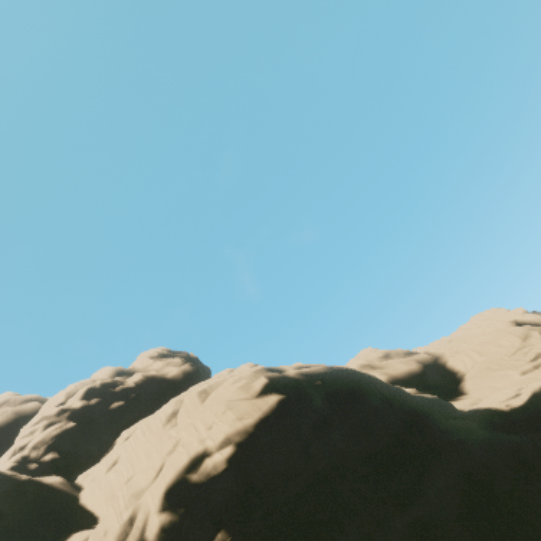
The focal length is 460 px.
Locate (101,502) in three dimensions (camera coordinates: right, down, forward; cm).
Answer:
(-1536, 2104, 3765)

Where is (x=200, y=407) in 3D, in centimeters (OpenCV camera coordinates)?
(-675, 1321, 4202)

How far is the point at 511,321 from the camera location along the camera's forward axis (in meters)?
83.2

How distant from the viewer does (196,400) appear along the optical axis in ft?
141

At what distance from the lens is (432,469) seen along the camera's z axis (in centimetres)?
3936

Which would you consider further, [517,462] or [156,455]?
[517,462]

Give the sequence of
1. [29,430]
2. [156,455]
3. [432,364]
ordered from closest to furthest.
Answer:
[156,455]
[29,430]
[432,364]

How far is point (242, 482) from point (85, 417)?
2920 centimetres

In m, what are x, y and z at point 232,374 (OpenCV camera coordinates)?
(-4.04, 10.87, 46.10)

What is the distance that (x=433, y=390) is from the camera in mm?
75335

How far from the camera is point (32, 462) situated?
152ft

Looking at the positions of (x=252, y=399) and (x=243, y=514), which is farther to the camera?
(x=252, y=399)

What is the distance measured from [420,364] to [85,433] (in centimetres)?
5548

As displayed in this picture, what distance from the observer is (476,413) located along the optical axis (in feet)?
176

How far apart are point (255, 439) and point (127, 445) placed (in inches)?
665

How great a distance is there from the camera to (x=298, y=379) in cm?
4513

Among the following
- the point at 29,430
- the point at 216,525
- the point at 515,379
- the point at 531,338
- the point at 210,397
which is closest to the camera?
the point at 216,525

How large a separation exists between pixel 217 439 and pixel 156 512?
7.25m

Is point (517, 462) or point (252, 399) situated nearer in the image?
point (252, 399)

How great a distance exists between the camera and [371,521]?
3311 centimetres

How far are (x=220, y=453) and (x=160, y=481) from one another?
5153 mm

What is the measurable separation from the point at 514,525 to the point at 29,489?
4461 cm

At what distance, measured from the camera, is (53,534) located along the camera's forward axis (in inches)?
1460
